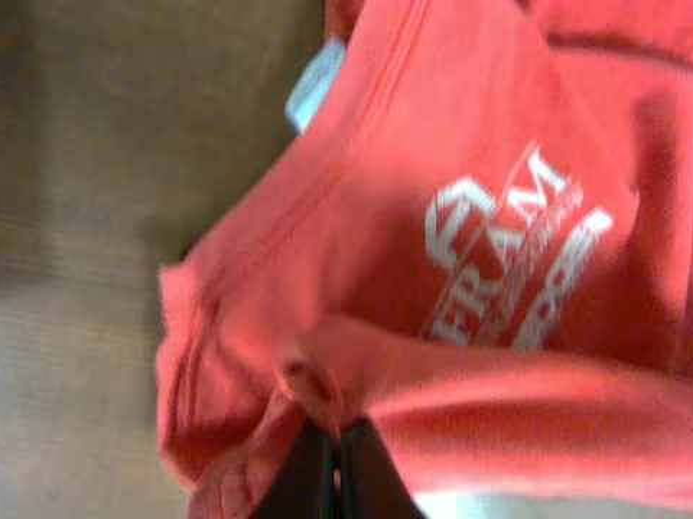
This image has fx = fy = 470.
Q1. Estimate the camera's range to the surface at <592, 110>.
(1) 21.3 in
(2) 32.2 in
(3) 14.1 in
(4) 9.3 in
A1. (4) 9.3 in

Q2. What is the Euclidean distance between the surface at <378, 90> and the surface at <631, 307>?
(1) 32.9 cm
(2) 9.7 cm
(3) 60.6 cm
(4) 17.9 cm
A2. (4) 17.9 cm

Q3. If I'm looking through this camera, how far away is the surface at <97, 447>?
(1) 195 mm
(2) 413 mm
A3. (1) 195 mm

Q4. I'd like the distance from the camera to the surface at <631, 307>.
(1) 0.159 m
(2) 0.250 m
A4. (2) 0.250 m

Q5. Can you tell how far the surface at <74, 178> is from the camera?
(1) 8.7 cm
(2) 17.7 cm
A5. (2) 17.7 cm

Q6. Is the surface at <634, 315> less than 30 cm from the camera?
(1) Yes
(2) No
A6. (1) Yes

